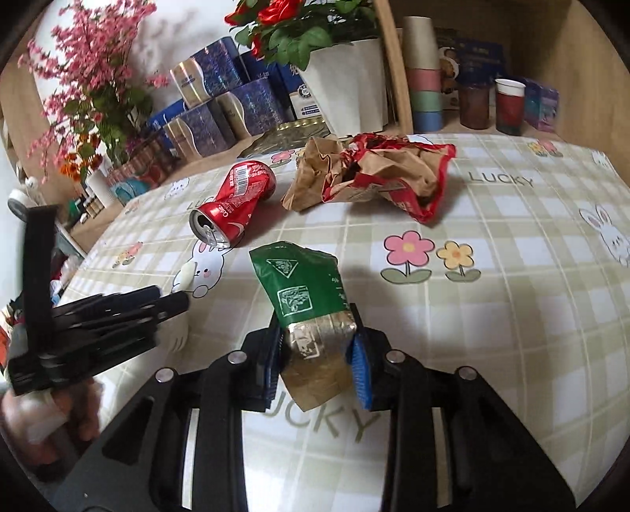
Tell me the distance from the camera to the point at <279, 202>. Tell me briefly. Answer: 11.2 inches from the camera.
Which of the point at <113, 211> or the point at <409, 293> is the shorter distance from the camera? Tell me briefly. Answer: It looks like the point at <409, 293> is nearer.
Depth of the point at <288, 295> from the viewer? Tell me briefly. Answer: About 4.0 inches.
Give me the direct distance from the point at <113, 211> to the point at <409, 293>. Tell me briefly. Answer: The distance is about 44.4 inches.
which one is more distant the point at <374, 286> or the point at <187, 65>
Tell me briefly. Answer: Looks like the point at <187, 65>.
